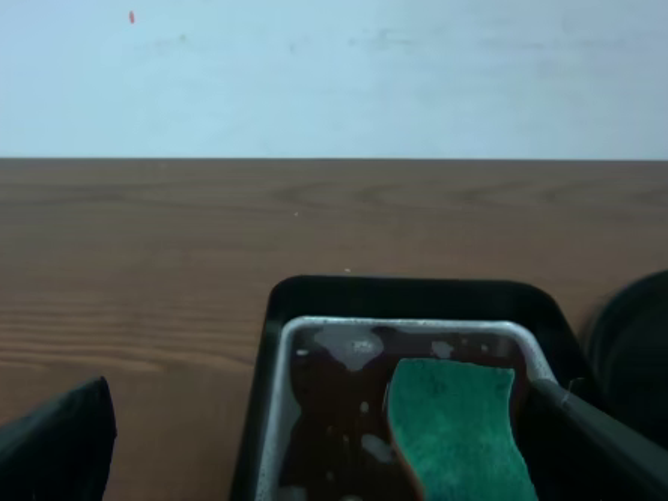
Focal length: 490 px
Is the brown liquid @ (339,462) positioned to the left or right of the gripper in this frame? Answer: right
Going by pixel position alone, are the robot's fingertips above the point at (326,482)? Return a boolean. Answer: True
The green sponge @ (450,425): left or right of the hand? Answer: right
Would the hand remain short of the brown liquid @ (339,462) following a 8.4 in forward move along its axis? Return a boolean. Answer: False
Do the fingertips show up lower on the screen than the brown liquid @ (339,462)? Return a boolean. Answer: False
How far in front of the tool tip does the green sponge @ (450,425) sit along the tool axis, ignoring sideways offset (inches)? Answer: 4.2
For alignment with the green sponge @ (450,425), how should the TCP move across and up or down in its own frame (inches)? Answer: right 2.6 / down 4.9
